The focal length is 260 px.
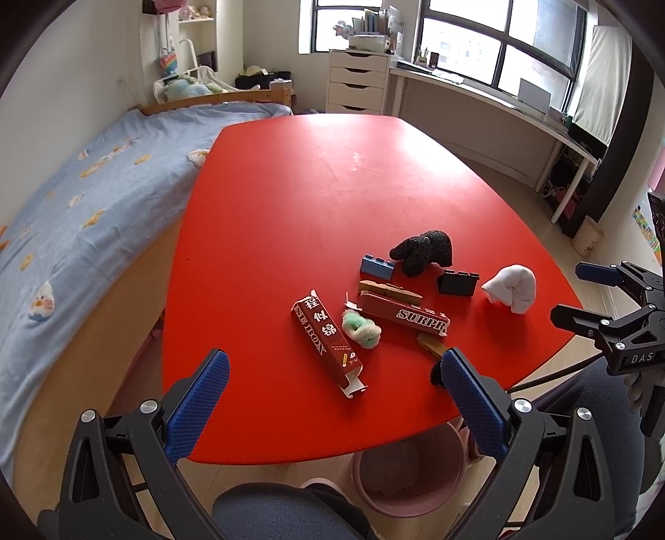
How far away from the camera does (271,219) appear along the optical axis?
29.6cm

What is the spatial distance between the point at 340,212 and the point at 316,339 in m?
0.18

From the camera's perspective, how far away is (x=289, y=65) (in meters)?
1.52

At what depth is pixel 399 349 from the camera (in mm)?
202

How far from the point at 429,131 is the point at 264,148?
5.758 feet

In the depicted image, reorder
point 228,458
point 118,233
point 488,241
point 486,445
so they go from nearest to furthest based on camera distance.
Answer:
point 486,445 < point 228,458 < point 488,241 < point 118,233

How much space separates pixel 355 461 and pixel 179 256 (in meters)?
0.40

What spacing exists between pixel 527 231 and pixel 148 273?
770 millimetres

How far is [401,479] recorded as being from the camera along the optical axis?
0.45 meters

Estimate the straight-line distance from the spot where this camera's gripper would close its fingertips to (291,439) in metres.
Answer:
0.09

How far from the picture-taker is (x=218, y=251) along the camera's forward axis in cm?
25.9

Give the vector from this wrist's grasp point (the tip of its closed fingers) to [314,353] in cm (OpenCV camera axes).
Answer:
(-1.7, 2.2, 6.6)

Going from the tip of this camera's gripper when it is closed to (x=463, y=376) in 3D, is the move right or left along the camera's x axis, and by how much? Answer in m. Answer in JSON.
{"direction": "right", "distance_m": 0.052}

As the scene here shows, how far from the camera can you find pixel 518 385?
58.1cm

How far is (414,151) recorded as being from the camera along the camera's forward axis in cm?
46.6

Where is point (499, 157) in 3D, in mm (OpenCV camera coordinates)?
(1294, -981, 1548)

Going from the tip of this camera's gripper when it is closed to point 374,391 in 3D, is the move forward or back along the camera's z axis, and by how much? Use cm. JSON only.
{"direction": "forward", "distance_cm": 4.9}

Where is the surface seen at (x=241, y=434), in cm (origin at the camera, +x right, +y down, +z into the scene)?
(-6.8, 11.0, 15.1)

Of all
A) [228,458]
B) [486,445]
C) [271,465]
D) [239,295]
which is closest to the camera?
[486,445]

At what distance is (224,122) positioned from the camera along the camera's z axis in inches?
27.62

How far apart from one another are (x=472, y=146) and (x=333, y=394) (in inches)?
82.96

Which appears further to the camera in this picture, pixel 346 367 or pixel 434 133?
pixel 434 133

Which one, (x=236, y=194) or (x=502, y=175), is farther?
(x=502, y=175)

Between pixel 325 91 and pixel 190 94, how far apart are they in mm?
1144

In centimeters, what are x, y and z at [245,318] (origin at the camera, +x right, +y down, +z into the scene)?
(-7.9, 3.2, 21.2)

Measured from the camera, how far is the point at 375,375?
0.19 metres

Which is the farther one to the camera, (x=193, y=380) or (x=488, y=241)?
(x=488, y=241)
